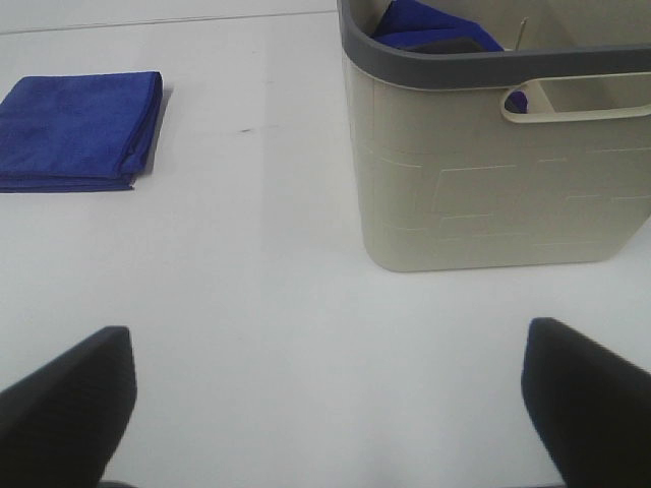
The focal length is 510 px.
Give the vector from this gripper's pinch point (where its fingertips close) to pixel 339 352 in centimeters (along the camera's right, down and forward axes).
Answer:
(1.0, 6.4, 26.4)

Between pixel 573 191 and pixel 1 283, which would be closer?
pixel 573 191

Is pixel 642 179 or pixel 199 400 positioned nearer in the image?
pixel 642 179

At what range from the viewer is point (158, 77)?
58.0 centimetres

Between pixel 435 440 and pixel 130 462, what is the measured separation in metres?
0.203

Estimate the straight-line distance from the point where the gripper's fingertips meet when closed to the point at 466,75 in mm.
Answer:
184

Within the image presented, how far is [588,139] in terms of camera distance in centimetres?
29.5

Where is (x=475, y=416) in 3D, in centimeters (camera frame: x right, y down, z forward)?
(10.2, 13.0, 35.0)

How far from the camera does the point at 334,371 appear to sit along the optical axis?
374mm

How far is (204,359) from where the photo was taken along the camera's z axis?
0.385 metres

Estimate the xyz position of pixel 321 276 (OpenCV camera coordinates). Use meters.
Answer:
(-0.003, 0.042, 0.428)

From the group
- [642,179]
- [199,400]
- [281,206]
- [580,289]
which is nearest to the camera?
[642,179]

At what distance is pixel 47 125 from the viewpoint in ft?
1.769

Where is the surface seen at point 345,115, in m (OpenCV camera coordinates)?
(0.022, -0.123, 0.562)

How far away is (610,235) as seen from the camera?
383mm

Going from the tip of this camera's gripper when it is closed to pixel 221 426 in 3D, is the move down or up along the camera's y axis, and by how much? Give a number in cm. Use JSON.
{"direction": "down", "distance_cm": 10.7}

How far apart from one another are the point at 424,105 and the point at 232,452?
0.834 feet

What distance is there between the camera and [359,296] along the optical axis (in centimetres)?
41.5

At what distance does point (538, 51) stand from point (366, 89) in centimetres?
8.9

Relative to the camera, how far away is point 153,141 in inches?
21.51

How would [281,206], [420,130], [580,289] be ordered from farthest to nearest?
[281,206] → [580,289] → [420,130]

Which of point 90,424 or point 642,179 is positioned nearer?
point 90,424

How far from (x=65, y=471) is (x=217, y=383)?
0.960 ft

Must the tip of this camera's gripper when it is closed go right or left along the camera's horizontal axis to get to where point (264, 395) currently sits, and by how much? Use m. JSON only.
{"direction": "left", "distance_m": 0.044}

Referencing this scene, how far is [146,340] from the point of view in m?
0.397

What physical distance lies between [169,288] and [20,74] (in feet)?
1.320

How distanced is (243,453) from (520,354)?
20.9 centimetres
